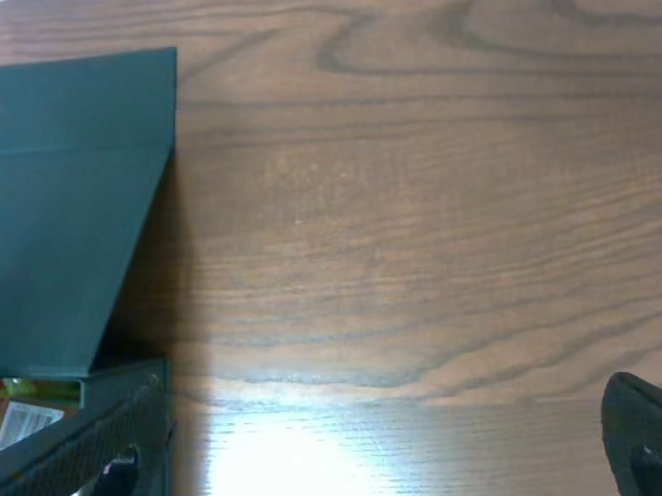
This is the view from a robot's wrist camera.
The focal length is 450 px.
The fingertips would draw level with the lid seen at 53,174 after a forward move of 26.6 cm.
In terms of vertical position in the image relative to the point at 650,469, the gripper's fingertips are further up.
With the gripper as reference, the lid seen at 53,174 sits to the left.
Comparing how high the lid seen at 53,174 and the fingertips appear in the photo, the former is higher.
